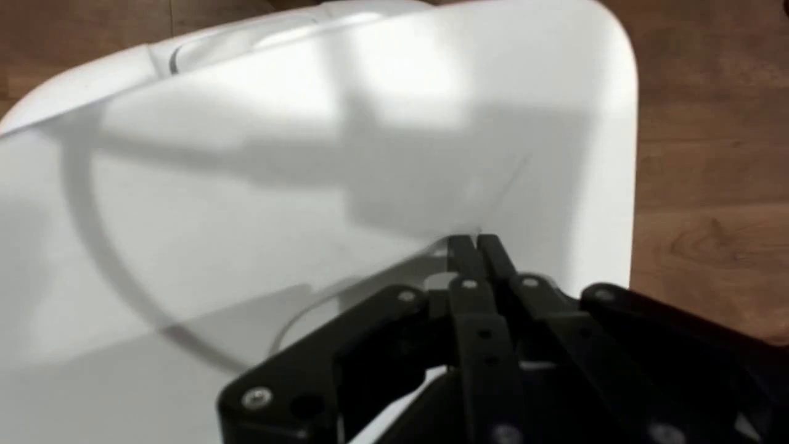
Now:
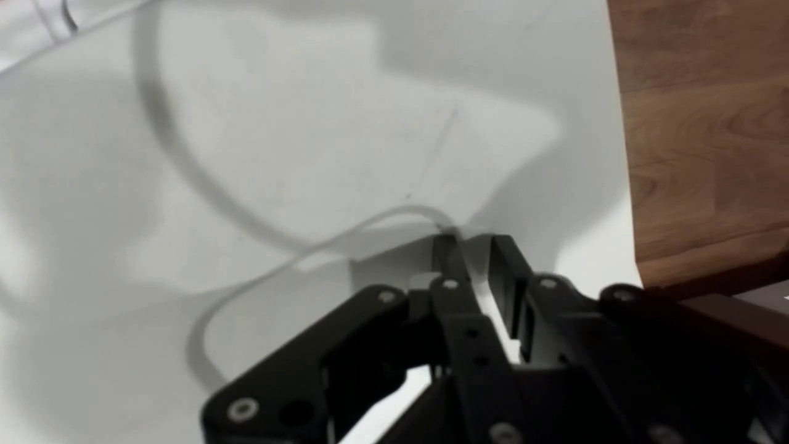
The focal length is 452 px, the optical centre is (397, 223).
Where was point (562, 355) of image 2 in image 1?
on the gripper
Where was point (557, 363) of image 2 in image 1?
on the gripper
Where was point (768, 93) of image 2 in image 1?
[700, 223]
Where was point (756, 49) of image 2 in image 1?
[685, 186]
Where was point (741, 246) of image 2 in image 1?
hidden
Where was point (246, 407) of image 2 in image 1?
on the gripper
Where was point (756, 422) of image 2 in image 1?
on the gripper
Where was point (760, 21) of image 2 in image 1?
[686, 164]
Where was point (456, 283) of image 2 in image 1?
on the gripper
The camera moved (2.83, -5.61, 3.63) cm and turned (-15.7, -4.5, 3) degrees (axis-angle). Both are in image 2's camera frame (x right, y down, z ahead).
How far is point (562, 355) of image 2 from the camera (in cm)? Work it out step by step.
Same point in image 1: it moves with the camera, so can't triangulate
Depth by eye: about 10.3 cm
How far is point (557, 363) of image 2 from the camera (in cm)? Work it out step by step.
Same point in image 1: it moves with the camera, so can't triangulate
Depth by eye: about 10.6 cm
